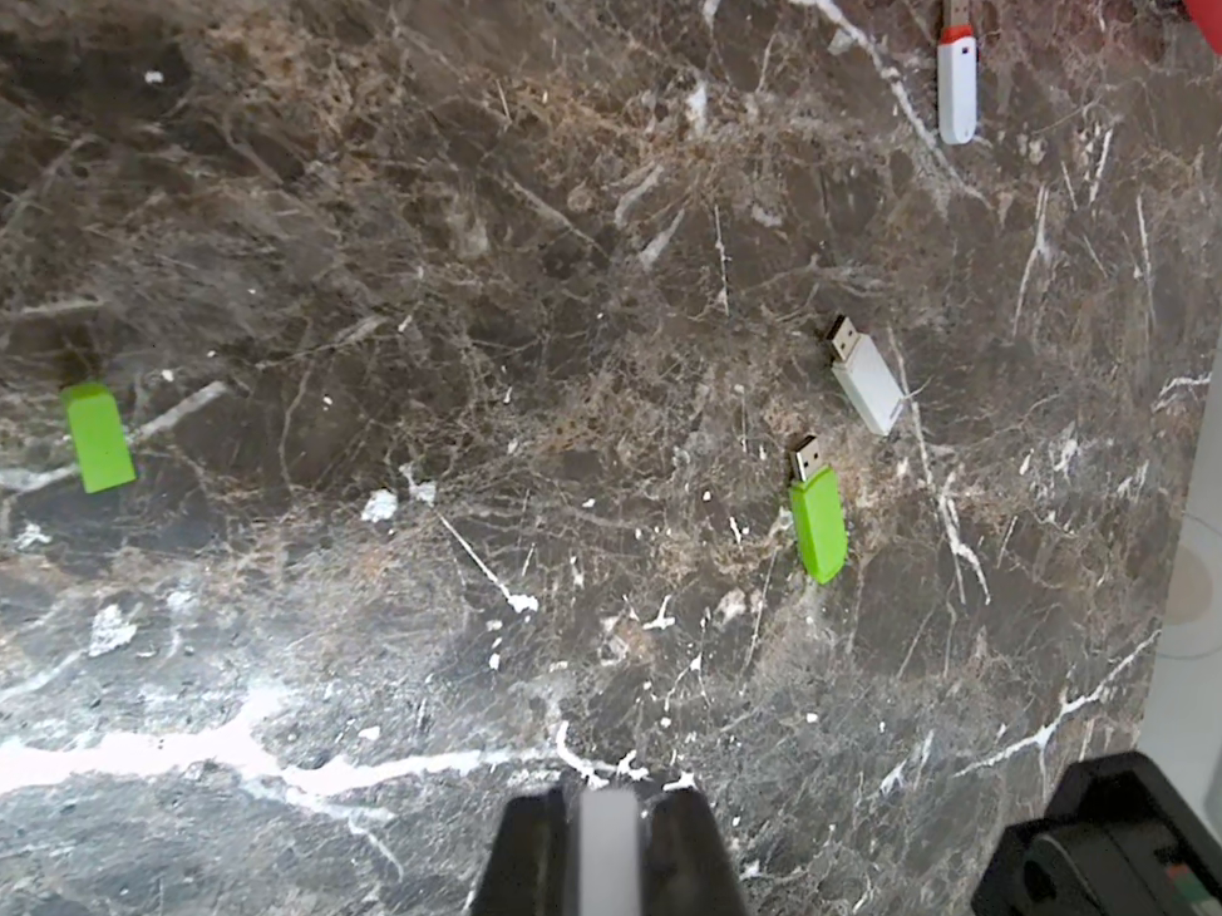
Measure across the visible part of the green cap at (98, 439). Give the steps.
Real span ≈ 1.9 cm
Edge pixels: (85, 384), (110, 488)
Span in the image = sqrt((110 - 85)^2 + (488 - 384)^2) = 107 px
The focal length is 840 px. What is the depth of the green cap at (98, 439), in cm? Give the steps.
Depth = focal length * real span / span in the image = 840 * 1.9 / 107 = 14.9 cm
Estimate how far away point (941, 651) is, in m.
0.405
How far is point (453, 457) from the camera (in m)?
0.227
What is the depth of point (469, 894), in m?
0.249
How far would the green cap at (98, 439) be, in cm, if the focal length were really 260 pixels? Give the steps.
Depth = focal length * real span / span in the image = 260 * 1.9 / 107 = 4.6 cm
